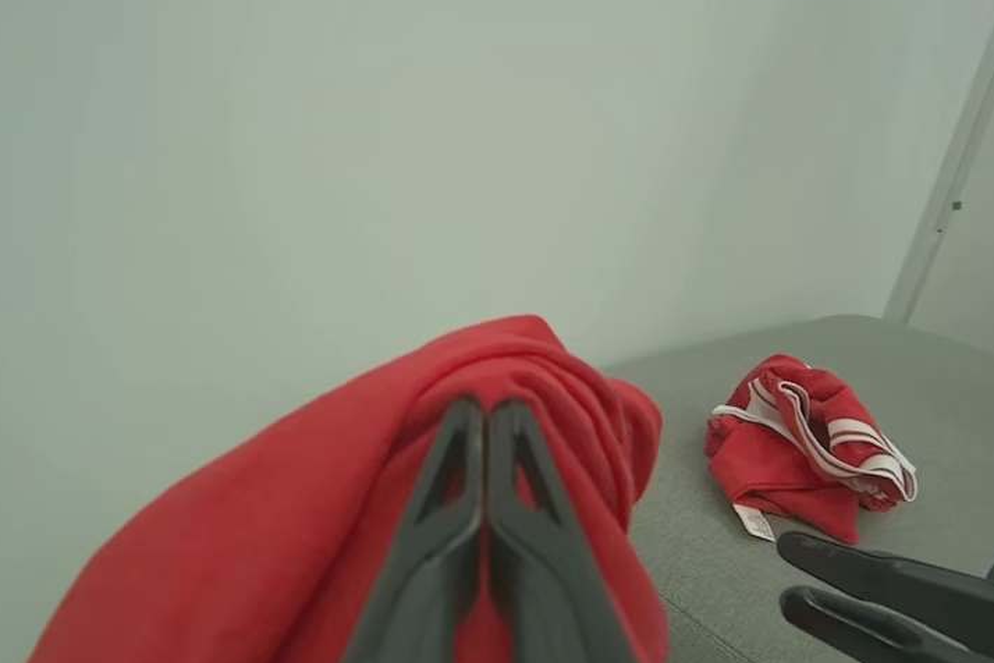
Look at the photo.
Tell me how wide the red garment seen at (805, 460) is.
4.5 inches
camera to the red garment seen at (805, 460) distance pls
Approximately 20.8 inches.
